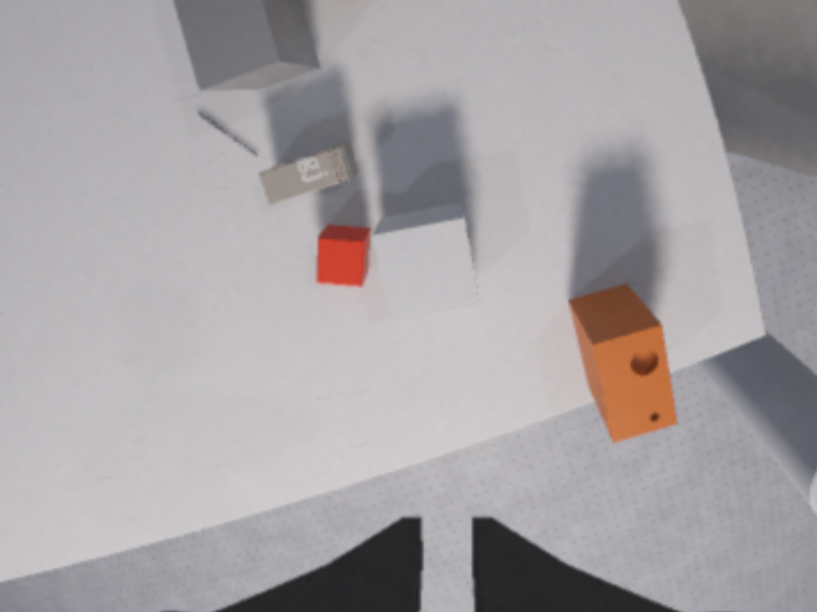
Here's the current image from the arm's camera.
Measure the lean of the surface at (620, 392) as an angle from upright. 90 degrees
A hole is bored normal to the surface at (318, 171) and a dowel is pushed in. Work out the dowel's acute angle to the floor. 90 degrees
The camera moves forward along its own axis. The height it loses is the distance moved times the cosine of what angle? 20 degrees
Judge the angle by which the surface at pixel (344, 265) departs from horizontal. 0 degrees
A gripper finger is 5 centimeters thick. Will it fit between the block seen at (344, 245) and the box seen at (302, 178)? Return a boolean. false
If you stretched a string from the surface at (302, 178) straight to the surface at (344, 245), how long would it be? 5 centimeters
